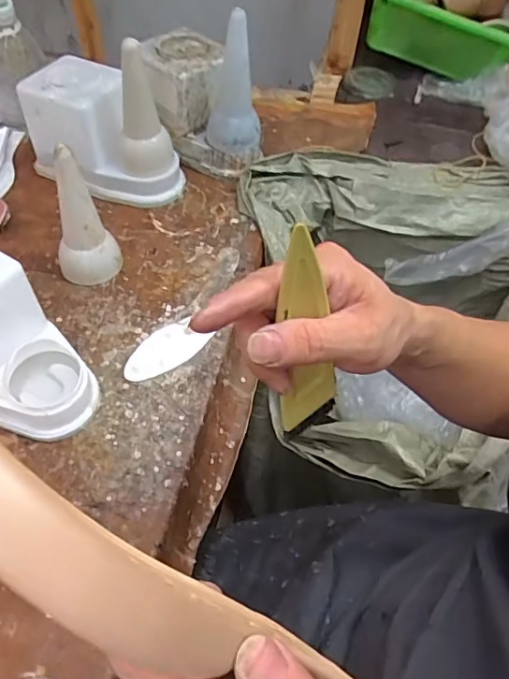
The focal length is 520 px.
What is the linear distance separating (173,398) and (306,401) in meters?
0.222

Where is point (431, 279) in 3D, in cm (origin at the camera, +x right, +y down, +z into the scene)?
(22.9, -7.7, 70.8)

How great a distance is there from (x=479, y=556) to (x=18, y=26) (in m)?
0.799

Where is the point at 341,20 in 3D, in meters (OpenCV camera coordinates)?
(0.127, -0.474, 0.822)

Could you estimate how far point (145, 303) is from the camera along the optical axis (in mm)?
567

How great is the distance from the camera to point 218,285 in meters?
0.588

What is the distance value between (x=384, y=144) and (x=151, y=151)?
0.327 m

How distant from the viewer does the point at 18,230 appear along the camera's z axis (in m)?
0.631

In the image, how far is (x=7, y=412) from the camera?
44.7 cm

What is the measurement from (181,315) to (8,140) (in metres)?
0.420

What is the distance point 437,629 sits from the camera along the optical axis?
1.087 ft

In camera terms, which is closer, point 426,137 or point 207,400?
point 207,400

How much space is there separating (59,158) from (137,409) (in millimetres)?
250

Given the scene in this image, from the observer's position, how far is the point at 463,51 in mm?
803

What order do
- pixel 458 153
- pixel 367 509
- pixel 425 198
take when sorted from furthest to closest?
pixel 458 153
pixel 425 198
pixel 367 509

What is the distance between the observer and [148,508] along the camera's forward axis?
428mm

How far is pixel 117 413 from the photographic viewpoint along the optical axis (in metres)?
0.482

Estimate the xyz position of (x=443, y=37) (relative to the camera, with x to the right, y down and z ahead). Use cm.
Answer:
(26.9, -43.3, 80.7)

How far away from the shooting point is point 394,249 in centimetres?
72.0

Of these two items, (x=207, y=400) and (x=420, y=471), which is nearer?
(x=207, y=400)

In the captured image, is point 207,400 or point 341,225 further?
point 341,225

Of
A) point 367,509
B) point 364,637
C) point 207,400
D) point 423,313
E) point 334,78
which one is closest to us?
point 423,313

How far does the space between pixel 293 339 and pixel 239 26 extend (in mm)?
472
